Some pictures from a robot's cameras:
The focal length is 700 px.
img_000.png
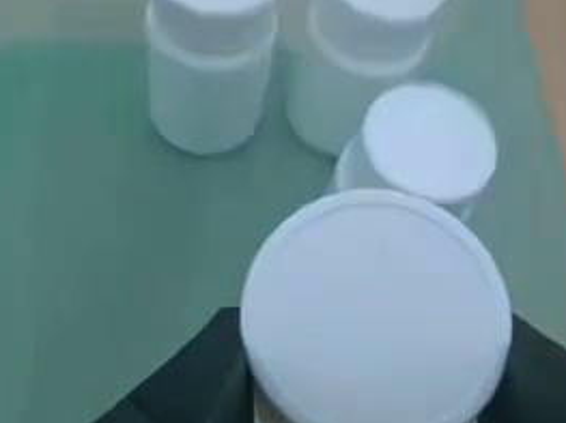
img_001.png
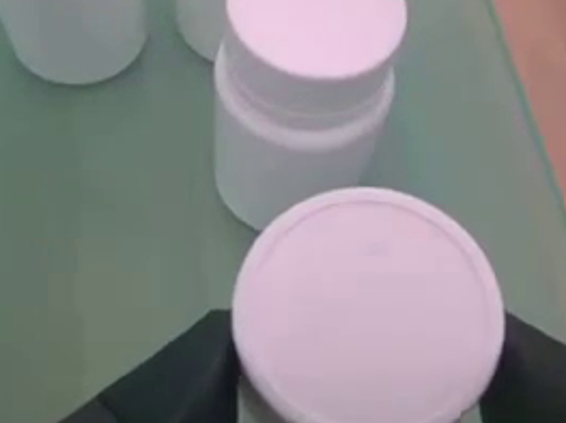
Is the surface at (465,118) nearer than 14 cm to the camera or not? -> no
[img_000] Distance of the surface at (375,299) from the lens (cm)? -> 8.9 cm
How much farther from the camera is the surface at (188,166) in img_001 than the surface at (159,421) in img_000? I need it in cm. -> 11.4 cm
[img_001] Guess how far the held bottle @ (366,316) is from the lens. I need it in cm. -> 9.3 cm
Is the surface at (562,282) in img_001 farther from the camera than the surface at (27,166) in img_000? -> no
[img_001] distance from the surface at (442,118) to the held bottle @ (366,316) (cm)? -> 11.6 cm
